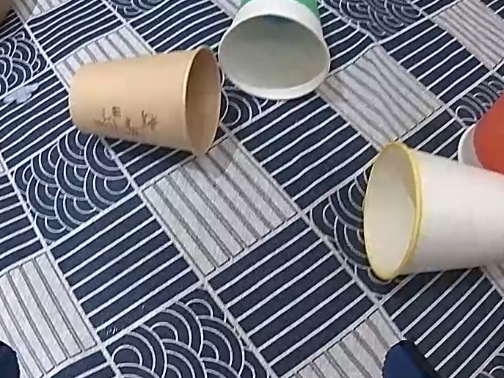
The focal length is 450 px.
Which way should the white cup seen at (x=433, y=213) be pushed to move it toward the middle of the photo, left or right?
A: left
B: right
A
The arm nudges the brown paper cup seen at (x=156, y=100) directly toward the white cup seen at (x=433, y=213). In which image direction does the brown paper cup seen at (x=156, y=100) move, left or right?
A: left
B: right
B
